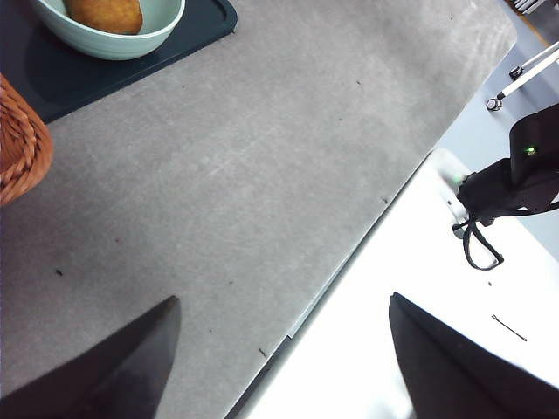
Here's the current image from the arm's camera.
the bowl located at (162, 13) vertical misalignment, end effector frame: up by 0.111 metres
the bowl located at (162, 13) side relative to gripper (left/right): left
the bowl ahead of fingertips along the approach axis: 0.292 metres
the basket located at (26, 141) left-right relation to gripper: left
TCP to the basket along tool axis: 0.128 metres
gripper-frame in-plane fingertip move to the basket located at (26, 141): left by 0.153 metres, up by 0.027 metres
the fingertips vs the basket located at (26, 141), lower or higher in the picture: lower
